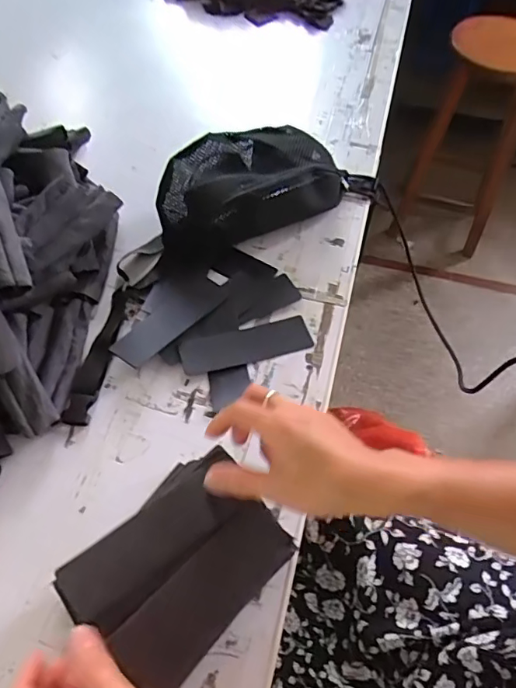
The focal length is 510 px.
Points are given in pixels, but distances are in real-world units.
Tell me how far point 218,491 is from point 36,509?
0.198 metres

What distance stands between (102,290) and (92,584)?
1.103 ft

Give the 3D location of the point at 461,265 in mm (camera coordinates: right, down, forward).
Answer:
(689, -265, 1744)

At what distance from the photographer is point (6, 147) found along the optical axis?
0.617 metres

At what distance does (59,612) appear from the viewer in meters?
0.428

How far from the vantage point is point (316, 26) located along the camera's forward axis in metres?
0.966

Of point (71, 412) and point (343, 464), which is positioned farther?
point (71, 412)

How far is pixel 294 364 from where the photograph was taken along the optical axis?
574 mm

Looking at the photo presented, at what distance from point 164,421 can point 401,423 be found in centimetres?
101.1

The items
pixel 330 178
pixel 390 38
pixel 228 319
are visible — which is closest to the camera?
pixel 228 319

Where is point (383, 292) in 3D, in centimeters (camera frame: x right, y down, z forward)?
(40.2, -16.6, 164.8)

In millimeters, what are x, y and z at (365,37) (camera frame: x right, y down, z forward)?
(199, -568, 953)

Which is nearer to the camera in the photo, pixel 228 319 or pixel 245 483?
pixel 245 483

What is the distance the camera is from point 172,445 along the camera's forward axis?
1.690 ft

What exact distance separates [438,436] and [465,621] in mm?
961

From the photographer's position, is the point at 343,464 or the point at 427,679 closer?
the point at 343,464

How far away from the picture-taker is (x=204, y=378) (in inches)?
22.01

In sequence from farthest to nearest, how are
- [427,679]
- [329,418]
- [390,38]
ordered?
[390,38] > [427,679] > [329,418]

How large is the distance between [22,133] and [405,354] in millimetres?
1194

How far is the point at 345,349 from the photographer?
1.537 metres

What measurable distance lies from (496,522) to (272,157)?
1.579 ft

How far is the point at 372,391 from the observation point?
144.3 centimetres

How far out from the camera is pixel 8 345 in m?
0.476
